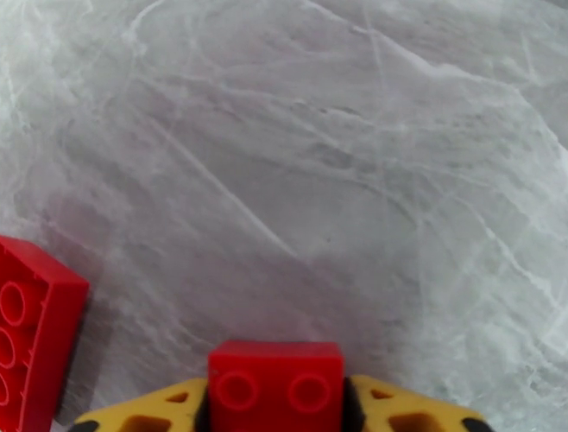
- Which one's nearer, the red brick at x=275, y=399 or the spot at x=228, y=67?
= red brick at x=275, y=399
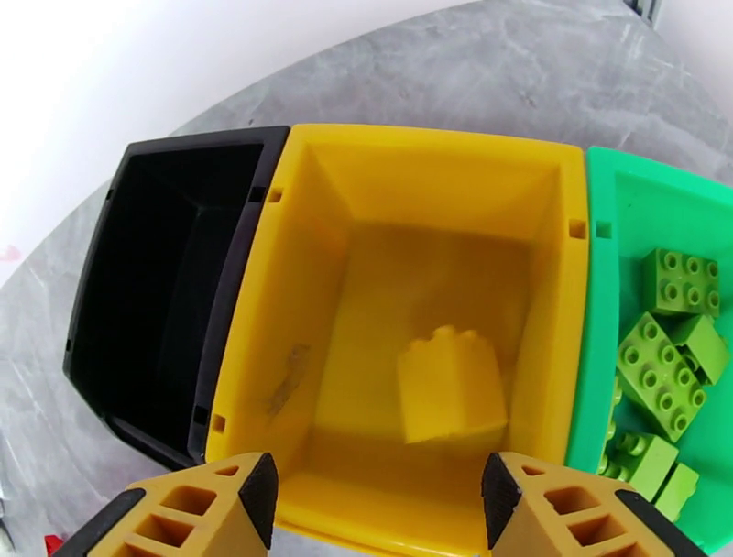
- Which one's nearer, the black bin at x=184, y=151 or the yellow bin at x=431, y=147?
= yellow bin
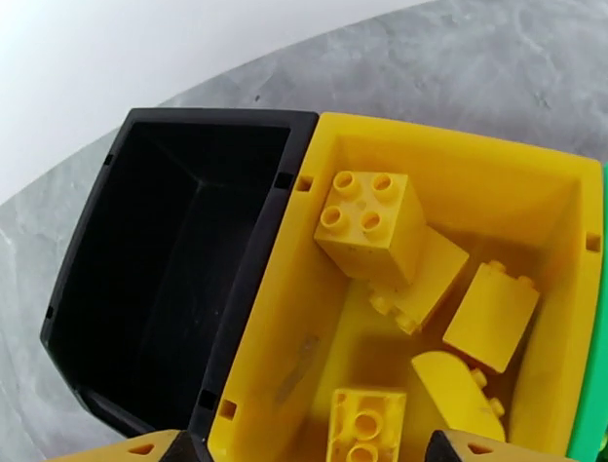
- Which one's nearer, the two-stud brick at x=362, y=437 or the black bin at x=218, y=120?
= two-stud brick
